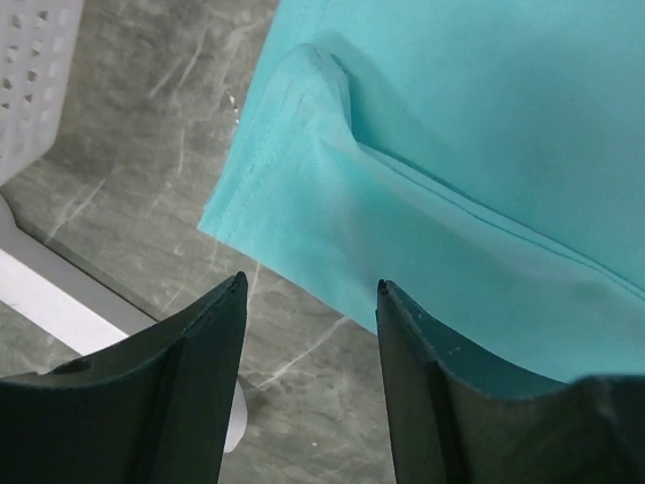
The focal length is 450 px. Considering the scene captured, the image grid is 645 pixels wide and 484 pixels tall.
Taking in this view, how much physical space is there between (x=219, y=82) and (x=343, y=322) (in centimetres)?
11.9

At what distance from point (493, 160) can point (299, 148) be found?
7.4 cm

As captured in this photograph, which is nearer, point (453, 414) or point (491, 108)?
point (453, 414)

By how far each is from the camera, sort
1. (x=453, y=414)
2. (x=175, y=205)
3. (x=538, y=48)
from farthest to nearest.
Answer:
(x=175, y=205) > (x=538, y=48) > (x=453, y=414)

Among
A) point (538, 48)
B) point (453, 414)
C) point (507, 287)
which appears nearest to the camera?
point (453, 414)

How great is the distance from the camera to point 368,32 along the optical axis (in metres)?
0.16

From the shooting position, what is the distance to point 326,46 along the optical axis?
0.546ft

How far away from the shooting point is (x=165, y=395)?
7.8 centimetres

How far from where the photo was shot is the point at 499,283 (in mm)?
183

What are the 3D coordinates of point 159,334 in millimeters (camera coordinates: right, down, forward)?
(-34, 19, 94)

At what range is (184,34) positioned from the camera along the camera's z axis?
7.05 inches

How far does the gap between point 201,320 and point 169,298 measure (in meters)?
0.14

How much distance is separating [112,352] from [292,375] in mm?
156

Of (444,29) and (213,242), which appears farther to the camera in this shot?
(213,242)

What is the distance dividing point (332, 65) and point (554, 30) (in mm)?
75

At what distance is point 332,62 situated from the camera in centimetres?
16.2

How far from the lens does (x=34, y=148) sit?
0.626 feet

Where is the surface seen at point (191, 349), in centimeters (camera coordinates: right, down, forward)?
(-2.7, 2.2, 9.2)

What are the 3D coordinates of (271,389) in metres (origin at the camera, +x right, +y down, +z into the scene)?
(-0.027, 0.078, 0.239)

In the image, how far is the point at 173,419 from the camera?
82 mm

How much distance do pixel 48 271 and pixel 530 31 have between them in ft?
0.79

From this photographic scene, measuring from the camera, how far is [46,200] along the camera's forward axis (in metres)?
0.23

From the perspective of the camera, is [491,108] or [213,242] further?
[213,242]
